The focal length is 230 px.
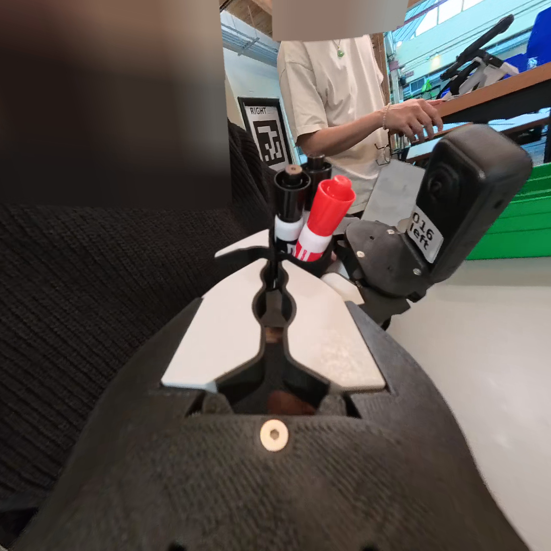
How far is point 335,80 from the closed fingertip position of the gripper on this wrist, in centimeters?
84.5

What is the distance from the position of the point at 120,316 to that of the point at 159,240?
0.235 ft

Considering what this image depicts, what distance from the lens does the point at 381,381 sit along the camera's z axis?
0.066 metres

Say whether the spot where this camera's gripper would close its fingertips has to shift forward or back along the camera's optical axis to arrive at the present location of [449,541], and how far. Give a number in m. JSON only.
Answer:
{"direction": "back", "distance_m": 0.108}

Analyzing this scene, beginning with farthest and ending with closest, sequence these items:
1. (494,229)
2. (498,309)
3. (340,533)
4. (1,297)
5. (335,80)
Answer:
(335,80) → (494,229) → (498,309) → (1,297) → (340,533)

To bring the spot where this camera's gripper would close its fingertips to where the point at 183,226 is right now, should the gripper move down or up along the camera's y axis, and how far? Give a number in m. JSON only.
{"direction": "up", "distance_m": 0.042}

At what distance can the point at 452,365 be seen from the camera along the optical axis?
0.858 ft

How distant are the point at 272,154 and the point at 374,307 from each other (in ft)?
2.936

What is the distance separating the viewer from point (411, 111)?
593mm

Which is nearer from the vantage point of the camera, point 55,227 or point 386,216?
point 55,227

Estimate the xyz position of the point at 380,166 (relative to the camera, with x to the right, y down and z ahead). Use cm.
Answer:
(34.7, -36.1, 76.8)

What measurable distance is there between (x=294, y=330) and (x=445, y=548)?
0.181 feet

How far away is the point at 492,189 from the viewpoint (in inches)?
4.28

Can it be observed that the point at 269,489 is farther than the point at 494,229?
No

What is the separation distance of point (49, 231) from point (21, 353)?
0.265 ft

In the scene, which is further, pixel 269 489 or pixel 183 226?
pixel 183 226

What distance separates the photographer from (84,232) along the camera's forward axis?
0.173 meters

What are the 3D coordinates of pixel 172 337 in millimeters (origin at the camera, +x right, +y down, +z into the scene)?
(-35, 21, 78)

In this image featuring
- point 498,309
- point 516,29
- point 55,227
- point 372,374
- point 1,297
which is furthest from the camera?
point 516,29

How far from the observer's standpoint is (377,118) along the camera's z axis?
647 mm

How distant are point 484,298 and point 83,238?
47.6 centimetres

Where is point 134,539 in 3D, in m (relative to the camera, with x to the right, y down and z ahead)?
(-0.023, 0.043, 0.037)

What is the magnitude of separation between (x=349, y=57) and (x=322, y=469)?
99.7 centimetres

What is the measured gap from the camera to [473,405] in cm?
22.0

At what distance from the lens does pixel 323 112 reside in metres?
0.749

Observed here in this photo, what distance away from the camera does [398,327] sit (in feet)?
1.111

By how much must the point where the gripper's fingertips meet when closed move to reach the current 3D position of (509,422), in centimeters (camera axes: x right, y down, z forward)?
(20.3, 13.4, 5.5)
